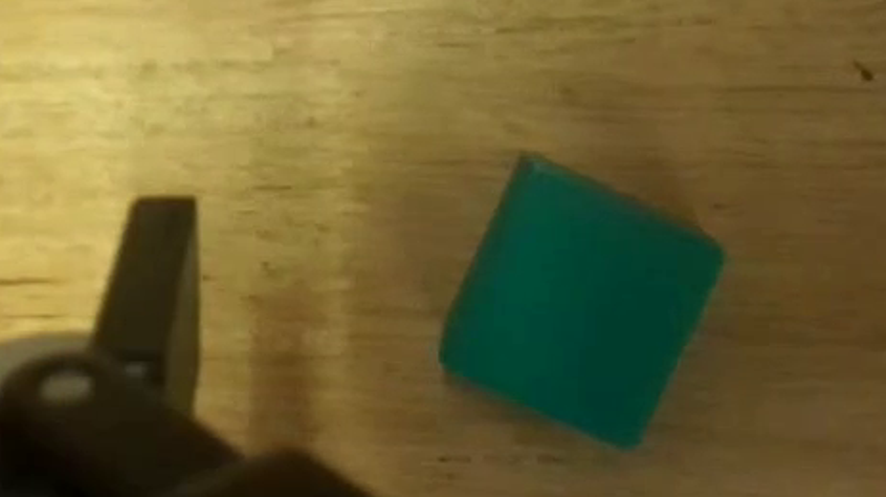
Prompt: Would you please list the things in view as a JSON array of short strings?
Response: ["teal block", "wooden surface", "dark gripper"]

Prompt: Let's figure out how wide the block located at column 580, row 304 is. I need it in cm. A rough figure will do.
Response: 3 centimetres

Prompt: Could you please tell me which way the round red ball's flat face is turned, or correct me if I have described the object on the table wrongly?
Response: The object on the table isn't a round red ball; it's a teal block with a square face.

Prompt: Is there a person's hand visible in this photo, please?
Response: No, there isn't.

